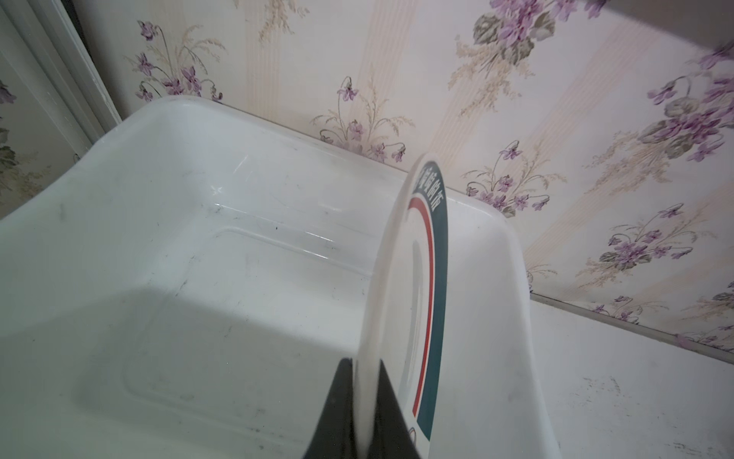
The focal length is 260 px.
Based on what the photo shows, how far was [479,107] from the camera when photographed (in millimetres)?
291

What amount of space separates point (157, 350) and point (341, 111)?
0.324 meters

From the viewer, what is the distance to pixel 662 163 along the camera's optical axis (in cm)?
29.9

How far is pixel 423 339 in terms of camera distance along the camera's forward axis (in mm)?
189

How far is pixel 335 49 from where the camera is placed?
0.275m

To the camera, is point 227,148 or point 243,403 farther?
point 227,148

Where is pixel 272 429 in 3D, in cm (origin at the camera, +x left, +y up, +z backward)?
(9.1, -19.3, -26.1)

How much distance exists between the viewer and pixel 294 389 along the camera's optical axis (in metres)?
0.284

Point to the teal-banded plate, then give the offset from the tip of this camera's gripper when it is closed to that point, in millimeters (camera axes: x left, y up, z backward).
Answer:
(421, 278), offset (-42, 17, -87)

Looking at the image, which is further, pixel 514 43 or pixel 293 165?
pixel 293 165

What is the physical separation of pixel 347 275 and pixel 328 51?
10.29 inches

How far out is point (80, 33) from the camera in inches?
11.41

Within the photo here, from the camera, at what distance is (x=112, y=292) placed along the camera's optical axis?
264mm

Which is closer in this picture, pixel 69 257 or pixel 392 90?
pixel 69 257

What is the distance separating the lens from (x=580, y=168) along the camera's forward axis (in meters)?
0.318

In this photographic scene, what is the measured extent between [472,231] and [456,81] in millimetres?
165

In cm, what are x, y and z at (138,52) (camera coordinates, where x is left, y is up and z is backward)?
(26.7, 19.5, -30.7)

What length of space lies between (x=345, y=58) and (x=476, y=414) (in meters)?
0.366
